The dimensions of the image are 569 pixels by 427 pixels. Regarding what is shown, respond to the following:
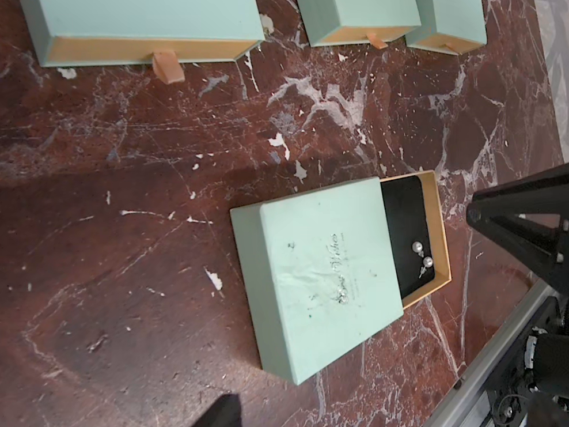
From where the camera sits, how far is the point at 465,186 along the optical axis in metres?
0.38

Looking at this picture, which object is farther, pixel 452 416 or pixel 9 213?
pixel 452 416

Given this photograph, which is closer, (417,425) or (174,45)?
(174,45)

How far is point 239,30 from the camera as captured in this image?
0.21m

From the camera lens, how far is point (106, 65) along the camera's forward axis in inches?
8.24

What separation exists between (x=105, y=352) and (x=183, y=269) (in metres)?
0.04

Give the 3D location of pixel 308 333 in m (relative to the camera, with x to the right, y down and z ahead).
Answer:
(0.015, 0.061, 0.216)

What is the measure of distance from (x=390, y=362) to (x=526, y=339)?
0.743 feet

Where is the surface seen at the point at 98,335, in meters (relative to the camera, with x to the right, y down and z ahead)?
(-0.078, 0.050, 0.202)

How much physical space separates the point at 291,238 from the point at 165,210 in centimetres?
6.4

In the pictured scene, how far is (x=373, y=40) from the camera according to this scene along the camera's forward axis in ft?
0.93

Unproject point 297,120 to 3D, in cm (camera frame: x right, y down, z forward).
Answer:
(1.1, -5.9, 26.6)

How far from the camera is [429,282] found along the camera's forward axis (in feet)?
0.99

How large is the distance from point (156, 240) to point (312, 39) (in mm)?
158

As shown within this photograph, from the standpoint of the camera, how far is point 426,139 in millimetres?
345

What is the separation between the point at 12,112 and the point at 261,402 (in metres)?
0.18

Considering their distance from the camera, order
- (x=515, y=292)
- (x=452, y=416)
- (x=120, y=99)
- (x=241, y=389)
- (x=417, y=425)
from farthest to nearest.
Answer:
1. (x=515, y=292)
2. (x=452, y=416)
3. (x=417, y=425)
4. (x=241, y=389)
5. (x=120, y=99)

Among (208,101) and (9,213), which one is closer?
(9,213)

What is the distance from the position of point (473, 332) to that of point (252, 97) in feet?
0.99

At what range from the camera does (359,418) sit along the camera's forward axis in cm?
28.0

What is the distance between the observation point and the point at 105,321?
0.20m

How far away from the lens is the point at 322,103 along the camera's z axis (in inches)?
10.98

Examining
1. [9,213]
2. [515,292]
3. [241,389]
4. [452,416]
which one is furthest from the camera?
[515,292]
